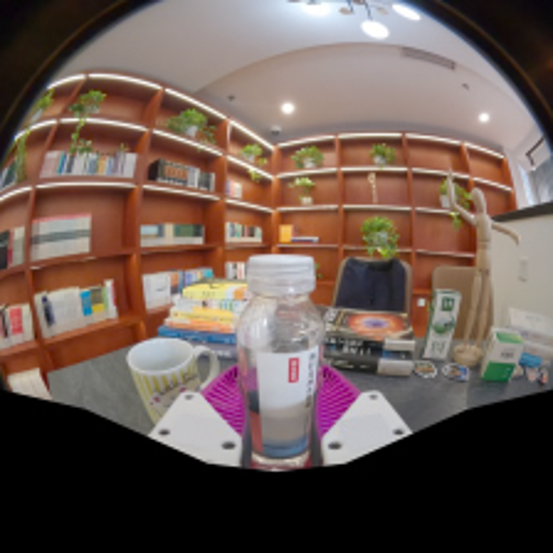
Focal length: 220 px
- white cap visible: true
